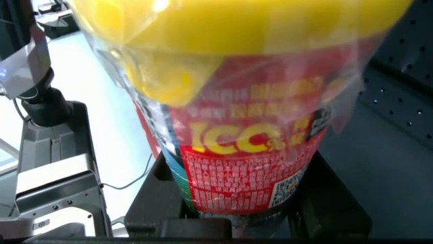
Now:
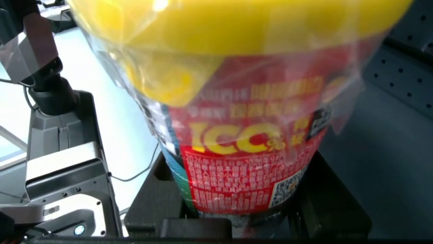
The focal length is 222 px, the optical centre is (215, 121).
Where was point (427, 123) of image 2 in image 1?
[408, 140]
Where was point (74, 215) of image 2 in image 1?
[64, 228]
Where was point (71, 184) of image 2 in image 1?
[62, 197]
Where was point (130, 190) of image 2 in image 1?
[124, 199]
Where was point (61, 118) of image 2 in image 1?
[53, 130]
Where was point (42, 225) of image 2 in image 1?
[31, 239]
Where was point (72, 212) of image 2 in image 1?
[62, 226]
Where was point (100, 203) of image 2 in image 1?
[91, 216]
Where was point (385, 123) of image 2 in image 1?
[369, 140]
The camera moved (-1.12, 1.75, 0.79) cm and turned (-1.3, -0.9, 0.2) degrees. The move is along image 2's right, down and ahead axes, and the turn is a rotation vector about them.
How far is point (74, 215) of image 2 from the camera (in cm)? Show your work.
In image 1: (64, 228)
Lens distortion: small
With the camera's turn undone = (64, 228) rotated by (1.3, 0.9, -0.2) degrees = (71, 221)
Shift in y = 221 - 215 = 6 px, too small to triangulate
Depth by eye ~ 41.3 cm
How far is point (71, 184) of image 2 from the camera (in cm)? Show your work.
In image 1: (62, 197)
Lens distortion: small
With the camera's turn undone = (62, 197) rotated by (1.3, 0.9, -0.2) degrees = (68, 191)
Shift in y = 191 - 184 = 7 px, too small to triangulate
Depth by eye ~ 46.5 cm
